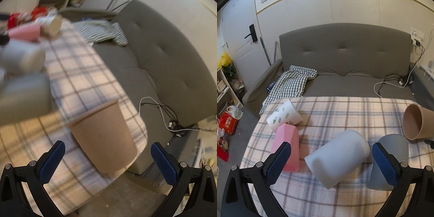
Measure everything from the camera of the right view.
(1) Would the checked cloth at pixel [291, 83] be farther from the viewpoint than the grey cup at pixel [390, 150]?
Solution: yes
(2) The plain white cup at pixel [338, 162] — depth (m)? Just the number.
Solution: 0.137
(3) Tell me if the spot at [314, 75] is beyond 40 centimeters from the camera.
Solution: yes
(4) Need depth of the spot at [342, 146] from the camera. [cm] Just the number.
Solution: 15.1
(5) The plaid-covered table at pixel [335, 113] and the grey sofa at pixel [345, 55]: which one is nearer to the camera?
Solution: plaid-covered table
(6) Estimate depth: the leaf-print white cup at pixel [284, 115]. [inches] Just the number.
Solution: 9.2
